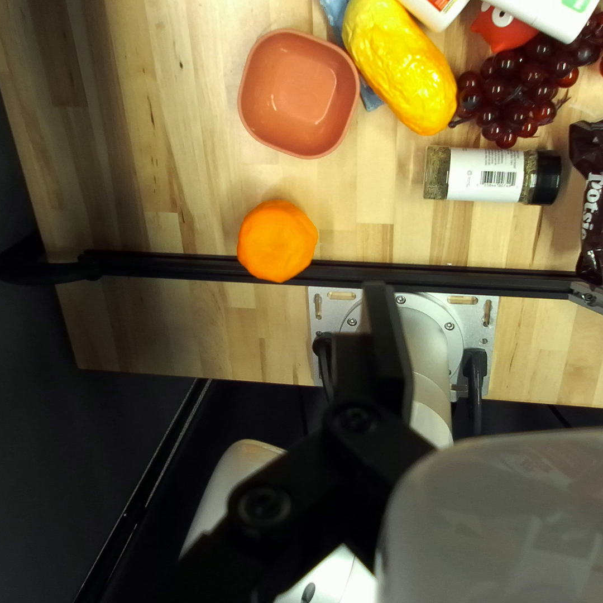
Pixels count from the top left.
Q: Determine the vector, in cm, from the camera's origin to the spice jar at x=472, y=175, with components along x right, y down, z forward.
A: (12.3, -10.7, 47.3)
